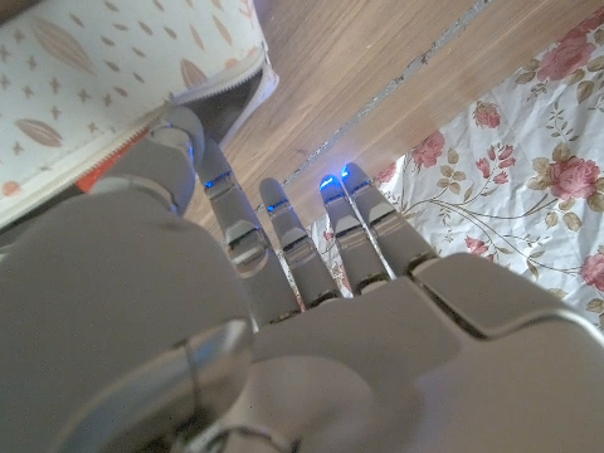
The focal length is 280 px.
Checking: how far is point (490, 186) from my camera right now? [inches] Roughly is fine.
17 in
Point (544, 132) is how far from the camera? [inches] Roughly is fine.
15 in
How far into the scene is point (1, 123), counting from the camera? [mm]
104 mm
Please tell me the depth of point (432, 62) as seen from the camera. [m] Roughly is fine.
0.27 m
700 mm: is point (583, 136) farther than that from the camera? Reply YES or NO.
NO
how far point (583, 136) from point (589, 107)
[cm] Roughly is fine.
3 cm
